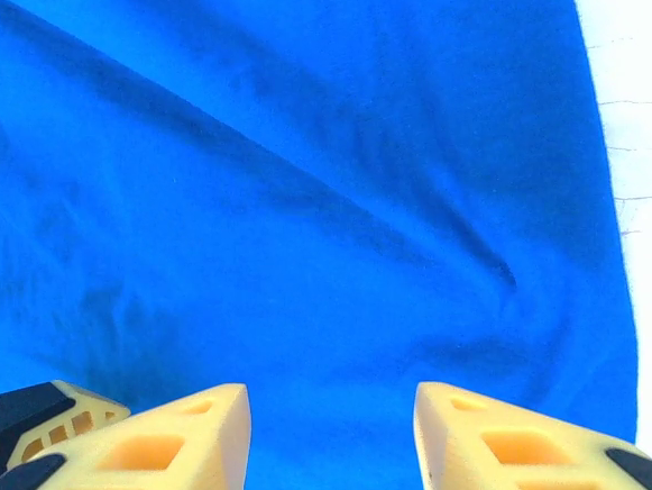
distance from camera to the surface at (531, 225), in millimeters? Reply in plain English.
The surface at (531, 225) is at a depth of 139 millimeters.
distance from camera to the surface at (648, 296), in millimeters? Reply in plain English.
The surface at (648, 296) is at a depth of 131 millimeters.
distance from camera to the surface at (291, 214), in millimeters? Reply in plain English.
The surface at (291, 214) is at a depth of 171 millimeters.
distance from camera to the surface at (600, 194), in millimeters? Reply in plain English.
The surface at (600, 194) is at a depth of 128 millimeters.
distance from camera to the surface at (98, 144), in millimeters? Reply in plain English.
The surface at (98, 144) is at a depth of 198 millimeters.
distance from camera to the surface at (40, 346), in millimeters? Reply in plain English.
The surface at (40, 346) is at a depth of 254 millimeters.
